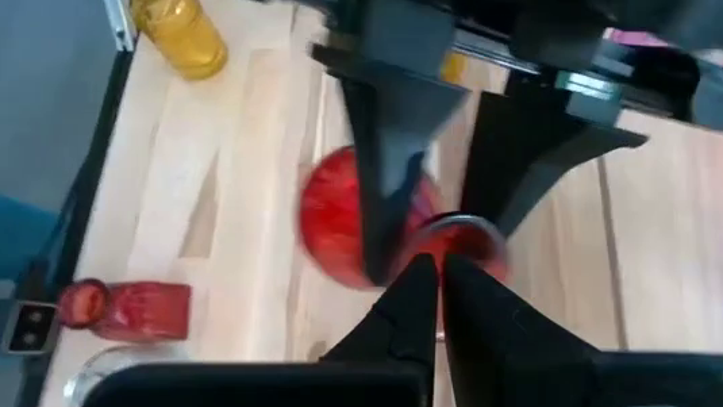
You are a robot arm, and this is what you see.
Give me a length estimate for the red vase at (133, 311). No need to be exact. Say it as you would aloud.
eleven centimetres

